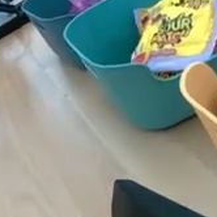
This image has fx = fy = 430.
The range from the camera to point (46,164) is 39.3 cm.
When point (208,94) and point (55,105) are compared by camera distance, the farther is point (55,105).
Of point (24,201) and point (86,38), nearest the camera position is point (24,201).
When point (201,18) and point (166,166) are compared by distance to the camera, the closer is point (166,166).
